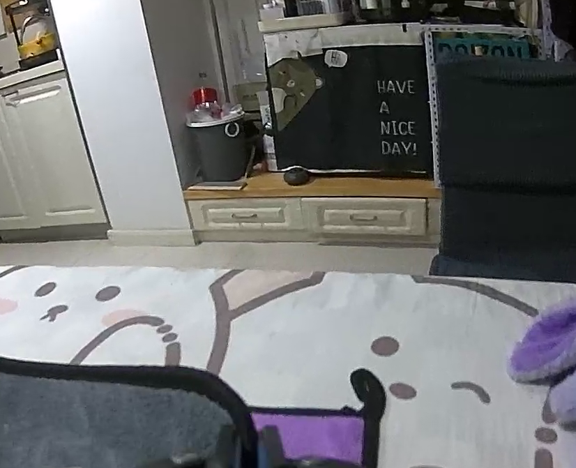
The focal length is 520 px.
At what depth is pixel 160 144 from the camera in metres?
2.104

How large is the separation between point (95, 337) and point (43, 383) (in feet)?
0.750

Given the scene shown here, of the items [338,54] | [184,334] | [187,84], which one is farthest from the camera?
[187,84]

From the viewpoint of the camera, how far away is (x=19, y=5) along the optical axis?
202.6 centimetres

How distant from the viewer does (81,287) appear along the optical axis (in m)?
0.487

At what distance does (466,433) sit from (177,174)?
2.002m

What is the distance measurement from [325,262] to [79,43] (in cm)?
136.7

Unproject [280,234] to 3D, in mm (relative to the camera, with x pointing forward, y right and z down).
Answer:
(2153, -30, 0)

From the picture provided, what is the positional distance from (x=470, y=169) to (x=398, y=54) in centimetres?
97.0

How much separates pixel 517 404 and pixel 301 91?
1.803 meters

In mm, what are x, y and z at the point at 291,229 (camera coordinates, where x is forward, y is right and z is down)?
(2130, 16, -18)

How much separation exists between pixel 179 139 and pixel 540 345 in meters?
1.996

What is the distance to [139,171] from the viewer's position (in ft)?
7.188

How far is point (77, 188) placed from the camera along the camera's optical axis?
2358mm

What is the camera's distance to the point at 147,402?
16.7 cm

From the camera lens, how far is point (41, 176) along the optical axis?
2.375 metres

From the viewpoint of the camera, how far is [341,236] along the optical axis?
6.831 ft

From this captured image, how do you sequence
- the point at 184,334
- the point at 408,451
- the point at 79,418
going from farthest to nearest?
the point at 184,334, the point at 408,451, the point at 79,418

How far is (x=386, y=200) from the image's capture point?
6.407ft

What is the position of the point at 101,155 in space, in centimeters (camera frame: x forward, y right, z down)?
(220.0, -82.1, -36.8)

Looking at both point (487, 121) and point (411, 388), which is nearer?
point (411, 388)

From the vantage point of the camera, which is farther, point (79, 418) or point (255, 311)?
point (255, 311)

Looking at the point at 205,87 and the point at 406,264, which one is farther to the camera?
the point at 205,87
